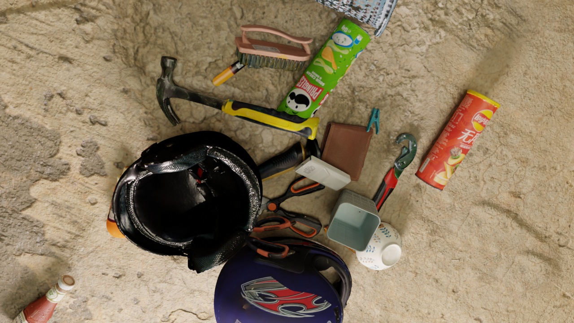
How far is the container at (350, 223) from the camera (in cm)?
88.9
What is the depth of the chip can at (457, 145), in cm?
87.9
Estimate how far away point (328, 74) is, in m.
0.768
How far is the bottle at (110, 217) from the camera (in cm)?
86.1
